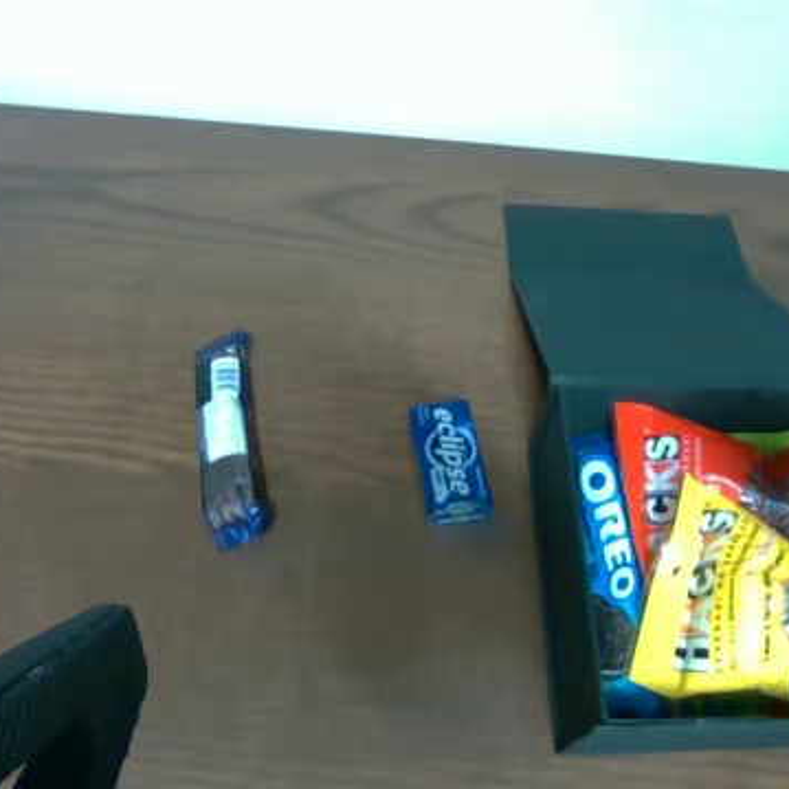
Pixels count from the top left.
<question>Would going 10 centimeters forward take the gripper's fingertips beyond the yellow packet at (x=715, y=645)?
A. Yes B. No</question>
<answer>B. No</answer>
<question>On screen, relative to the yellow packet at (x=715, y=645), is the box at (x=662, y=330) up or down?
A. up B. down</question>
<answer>A. up</answer>
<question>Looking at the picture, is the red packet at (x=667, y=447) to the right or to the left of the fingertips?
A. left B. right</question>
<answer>B. right</answer>
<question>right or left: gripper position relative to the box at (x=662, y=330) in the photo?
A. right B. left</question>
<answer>B. left</answer>
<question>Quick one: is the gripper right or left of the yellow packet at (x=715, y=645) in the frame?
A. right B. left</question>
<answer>B. left</answer>
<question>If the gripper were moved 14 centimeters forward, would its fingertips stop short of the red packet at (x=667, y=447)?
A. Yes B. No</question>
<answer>A. Yes</answer>
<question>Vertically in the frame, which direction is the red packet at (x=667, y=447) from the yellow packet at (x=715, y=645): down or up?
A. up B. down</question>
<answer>A. up</answer>
